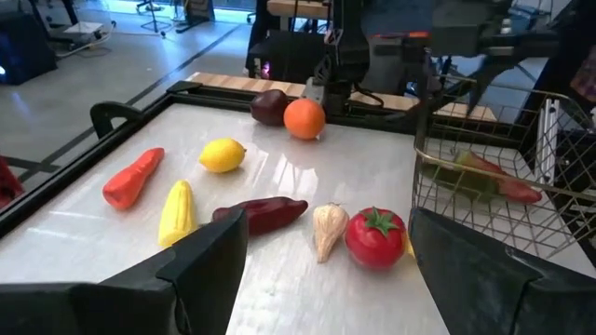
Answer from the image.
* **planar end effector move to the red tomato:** right by 0.069 m and down by 0.118 m
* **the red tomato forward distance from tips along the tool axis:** 0.184 m
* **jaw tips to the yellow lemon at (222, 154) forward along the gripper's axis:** 0.340 m
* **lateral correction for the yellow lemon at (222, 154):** left
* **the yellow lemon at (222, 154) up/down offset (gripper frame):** down by 0.078 m
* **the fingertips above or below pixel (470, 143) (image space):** below
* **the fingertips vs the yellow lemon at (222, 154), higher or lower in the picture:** lower
